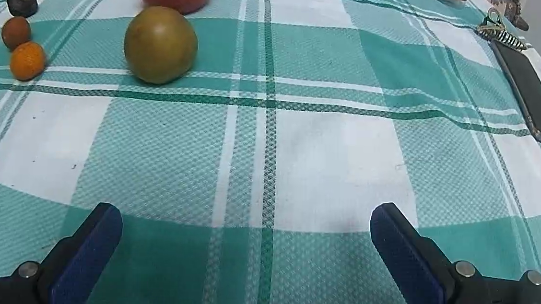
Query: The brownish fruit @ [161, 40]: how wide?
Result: 45 mm
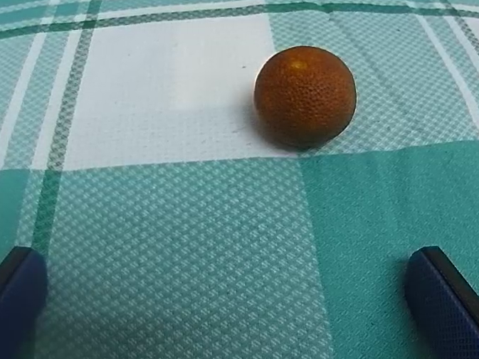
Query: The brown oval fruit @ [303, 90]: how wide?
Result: 31 mm
